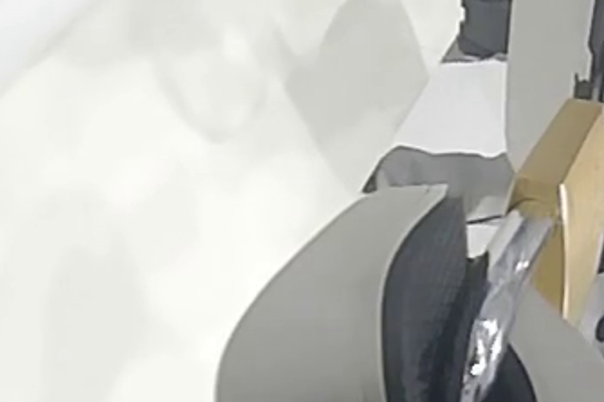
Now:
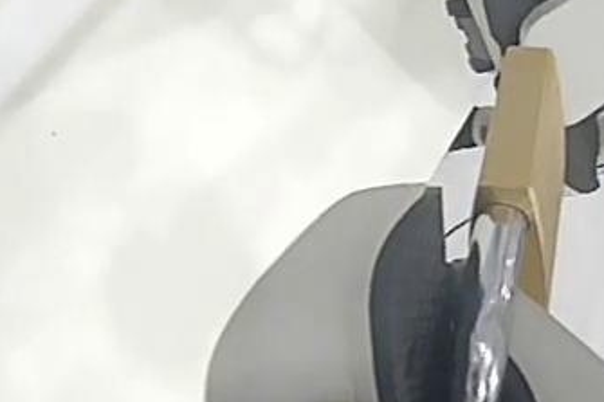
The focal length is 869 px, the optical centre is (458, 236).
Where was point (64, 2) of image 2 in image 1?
out of view
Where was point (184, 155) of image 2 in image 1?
[95, 211]
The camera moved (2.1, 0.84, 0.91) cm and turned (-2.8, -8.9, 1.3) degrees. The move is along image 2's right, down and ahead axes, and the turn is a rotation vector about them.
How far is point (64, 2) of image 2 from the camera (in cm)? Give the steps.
Match in image 1: out of view, so can't triangulate
Depth by eye ≈ 26.4 cm
